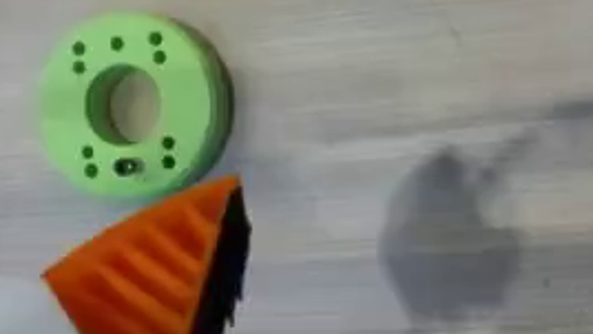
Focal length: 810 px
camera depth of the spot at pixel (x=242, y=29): 0.396 m
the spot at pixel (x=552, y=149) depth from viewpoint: 0.355 m
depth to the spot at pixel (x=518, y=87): 0.359 m
